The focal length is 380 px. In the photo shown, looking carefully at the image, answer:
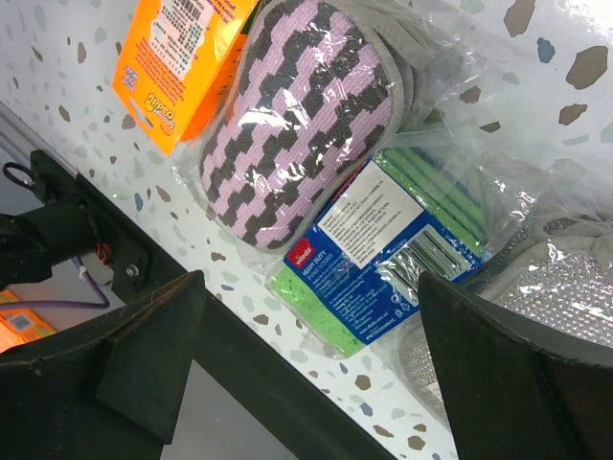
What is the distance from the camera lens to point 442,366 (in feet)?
0.397

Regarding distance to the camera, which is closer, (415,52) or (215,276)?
(415,52)

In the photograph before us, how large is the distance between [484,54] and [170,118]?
0.193 metres

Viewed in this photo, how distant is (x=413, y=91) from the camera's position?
18.4 centimetres

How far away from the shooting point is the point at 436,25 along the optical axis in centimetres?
19.8

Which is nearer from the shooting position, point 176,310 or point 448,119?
point 176,310

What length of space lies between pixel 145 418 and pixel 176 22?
0.213 metres

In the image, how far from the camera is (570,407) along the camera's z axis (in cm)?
6.1

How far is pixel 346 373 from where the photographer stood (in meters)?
0.339

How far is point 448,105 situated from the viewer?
0.691 ft

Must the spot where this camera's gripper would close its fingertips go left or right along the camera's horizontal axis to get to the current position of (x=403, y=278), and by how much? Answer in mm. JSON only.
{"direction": "right", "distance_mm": 48}

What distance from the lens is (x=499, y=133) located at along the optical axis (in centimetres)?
20.4

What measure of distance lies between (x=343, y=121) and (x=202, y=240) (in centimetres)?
22.3

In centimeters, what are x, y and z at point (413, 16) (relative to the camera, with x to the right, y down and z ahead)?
(4.8, -10.7, 18.3)

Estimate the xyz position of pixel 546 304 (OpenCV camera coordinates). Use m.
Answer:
(0.108, 0.032, 0.173)

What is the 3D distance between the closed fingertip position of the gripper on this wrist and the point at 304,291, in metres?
0.089

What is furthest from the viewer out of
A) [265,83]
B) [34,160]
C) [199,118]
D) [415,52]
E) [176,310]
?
[34,160]

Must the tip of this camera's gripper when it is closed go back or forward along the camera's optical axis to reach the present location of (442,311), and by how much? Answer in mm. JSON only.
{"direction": "back", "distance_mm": 29}

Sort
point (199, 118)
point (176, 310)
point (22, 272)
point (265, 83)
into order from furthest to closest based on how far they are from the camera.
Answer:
point (22, 272)
point (199, 118)
point (265, 83)
point (176, 310)

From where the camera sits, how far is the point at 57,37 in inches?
13.73

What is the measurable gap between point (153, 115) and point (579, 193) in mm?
264

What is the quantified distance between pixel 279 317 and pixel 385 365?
0.105 metres

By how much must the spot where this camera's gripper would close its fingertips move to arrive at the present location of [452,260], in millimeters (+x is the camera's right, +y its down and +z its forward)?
(68, -6, 31)

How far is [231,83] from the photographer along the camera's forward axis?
0.768 ft

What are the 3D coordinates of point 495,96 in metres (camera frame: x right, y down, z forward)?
(0.096, -0.074, 0.198)

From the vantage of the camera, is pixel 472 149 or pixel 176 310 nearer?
pixel 176 310

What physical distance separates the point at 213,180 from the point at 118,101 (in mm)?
174
